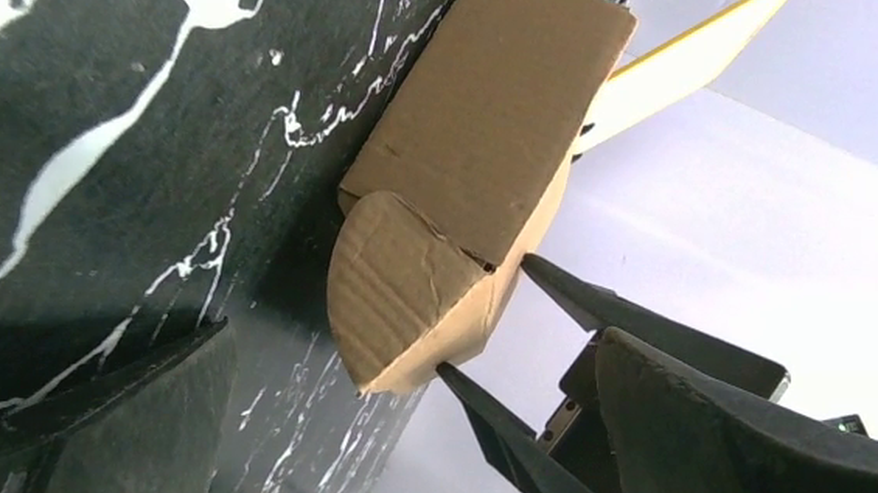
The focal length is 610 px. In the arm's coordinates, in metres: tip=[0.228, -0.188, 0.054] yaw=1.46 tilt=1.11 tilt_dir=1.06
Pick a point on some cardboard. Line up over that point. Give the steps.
Cardboard: at (452, 190)
Where the gripper would land: (268, 256)
Gap right in the image ≈ 0.042 m
Gap up in the image ≈ -0.004 m
Image right, in the arm's axes = (cos(yaw), sin(yaw)) = (cos(1.46), sin(1.46)) = (0.111, 0.994)
Image up, in the arm's axes = (-sin(yaw), cos(yaw)) = (-0.994, 0.111)
Move = gap right × image right + gap up × image up = 0.042 × (0.111, 0.994) + (-0.004) × (-0.994, 0.111) = (0.009, 0.041) m
Goal = tip + move = (0.228, -0.188) + (0.009, 0.041) = (0.237, -0.147) m
Length of the move = √(0.009² + 0.041²) = 0.042 m
Lined up before moving (within 0.02 m)? 0.042 ≥ 0.02, so no
